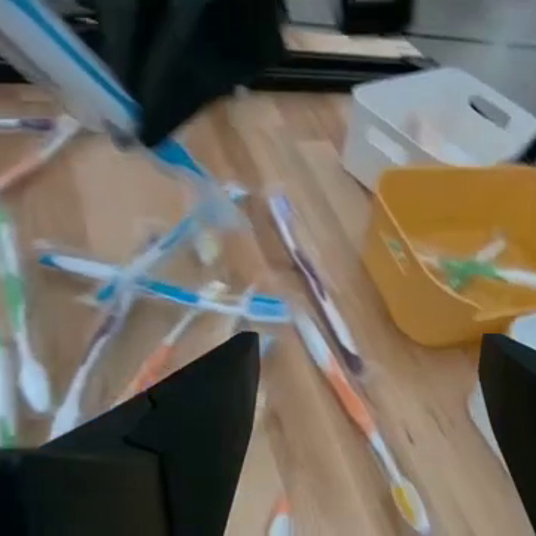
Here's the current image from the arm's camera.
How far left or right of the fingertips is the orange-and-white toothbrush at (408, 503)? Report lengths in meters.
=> Right by 0.039 m.
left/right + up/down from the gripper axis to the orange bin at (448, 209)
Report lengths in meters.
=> Right by 0.107 m, down by 0.051 m.
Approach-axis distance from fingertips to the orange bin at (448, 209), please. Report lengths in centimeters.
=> ~35.5 cm.
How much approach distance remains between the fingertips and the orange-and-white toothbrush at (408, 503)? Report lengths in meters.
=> ~0.125 m.
